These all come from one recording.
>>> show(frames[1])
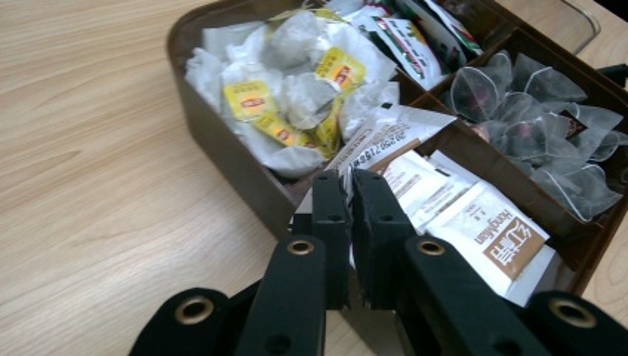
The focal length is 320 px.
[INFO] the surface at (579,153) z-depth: 8.7 inches.
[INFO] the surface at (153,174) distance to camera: 8.1 inches.
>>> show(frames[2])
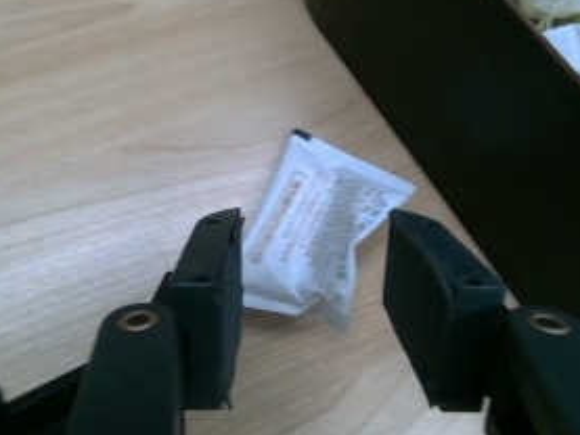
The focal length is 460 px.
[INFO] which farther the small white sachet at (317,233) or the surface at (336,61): The surface at (336,61).
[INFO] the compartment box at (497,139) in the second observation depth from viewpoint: 5.3 inches.
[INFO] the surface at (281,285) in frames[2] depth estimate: 5.0 inches.
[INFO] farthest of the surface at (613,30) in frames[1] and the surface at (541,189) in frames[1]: The surface at (613,30) in frames[1].
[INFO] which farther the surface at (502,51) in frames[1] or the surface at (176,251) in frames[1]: The surface at (502,51) in frames[1].
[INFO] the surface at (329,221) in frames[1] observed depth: 3.1 inches.
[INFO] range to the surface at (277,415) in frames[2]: 4.9 inches.
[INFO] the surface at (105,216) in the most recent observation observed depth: 5.3 inches.
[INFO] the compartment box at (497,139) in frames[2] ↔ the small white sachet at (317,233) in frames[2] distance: 2.3 inches.
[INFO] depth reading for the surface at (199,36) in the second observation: 6.7 inches.
